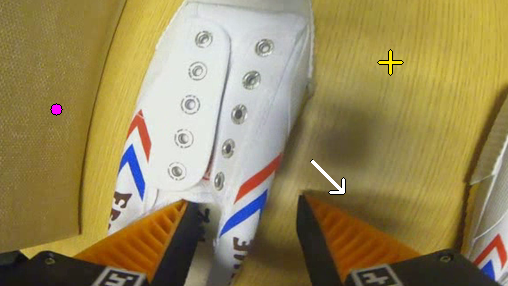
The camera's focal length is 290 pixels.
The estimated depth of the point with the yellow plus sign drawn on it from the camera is 16cm.
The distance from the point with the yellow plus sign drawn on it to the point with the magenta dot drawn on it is 21cm.
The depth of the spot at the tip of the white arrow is 16cm.
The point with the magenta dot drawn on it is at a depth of 16cm.
